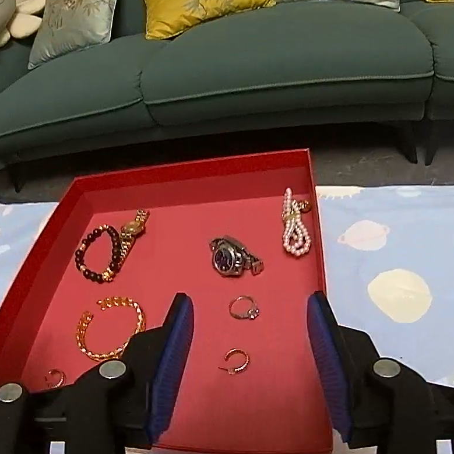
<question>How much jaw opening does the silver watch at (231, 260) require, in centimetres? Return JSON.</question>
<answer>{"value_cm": 3.3}</answer>
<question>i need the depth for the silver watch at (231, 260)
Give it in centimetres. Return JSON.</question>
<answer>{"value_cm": 27.1}</answer>
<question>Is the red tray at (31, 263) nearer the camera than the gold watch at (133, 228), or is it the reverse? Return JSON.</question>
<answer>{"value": "red tray"}</answer>
